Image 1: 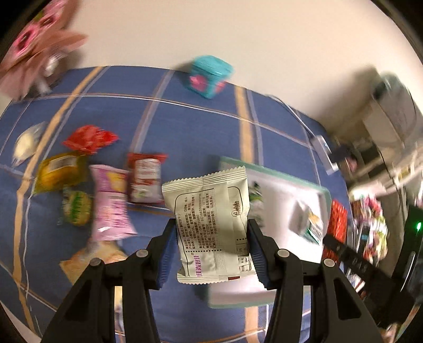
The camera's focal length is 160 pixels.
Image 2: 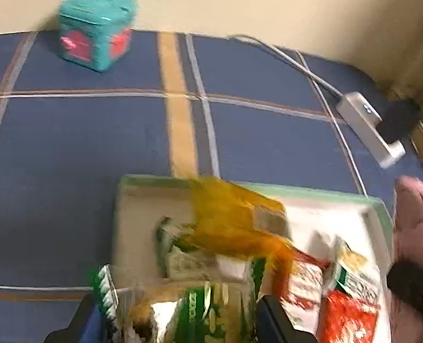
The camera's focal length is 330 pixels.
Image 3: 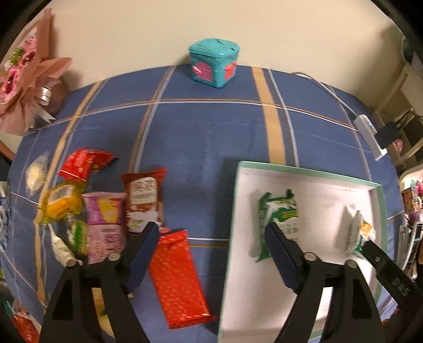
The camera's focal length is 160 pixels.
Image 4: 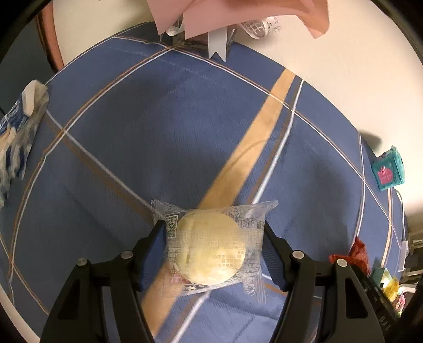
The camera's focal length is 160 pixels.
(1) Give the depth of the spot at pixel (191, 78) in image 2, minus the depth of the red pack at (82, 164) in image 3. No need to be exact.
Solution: 24 cm.
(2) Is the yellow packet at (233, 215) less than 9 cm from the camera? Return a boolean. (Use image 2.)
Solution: False
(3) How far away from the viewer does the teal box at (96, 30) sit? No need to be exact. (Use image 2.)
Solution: 33 cm.
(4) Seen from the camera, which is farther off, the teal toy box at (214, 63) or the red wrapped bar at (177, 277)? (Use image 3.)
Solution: The teal toy box.
